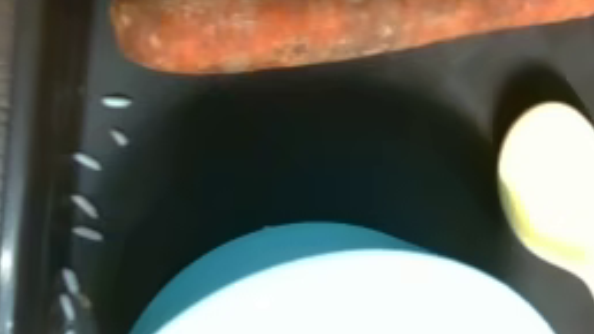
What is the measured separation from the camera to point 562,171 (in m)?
0.198

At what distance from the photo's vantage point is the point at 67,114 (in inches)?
6.83

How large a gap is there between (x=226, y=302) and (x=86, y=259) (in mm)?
54

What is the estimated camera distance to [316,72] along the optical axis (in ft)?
0.604

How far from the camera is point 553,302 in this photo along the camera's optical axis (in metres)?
0.221

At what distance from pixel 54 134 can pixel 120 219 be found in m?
0.026

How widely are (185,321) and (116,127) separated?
2.13 inches

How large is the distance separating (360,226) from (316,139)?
0.090 feet

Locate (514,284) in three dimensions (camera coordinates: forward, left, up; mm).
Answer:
(216, -63, -34)

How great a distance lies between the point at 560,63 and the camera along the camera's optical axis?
0.653 feet

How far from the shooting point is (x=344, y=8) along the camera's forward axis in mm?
158

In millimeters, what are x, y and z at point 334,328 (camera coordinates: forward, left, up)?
(197, -10, -42)

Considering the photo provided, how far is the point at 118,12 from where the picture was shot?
0.498ft

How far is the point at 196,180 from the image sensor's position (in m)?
0.185

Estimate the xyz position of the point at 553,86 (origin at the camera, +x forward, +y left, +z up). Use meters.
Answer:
(0.201, -0.070, 0.022)

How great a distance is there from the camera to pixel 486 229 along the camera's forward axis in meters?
0.208

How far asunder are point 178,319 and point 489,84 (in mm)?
102
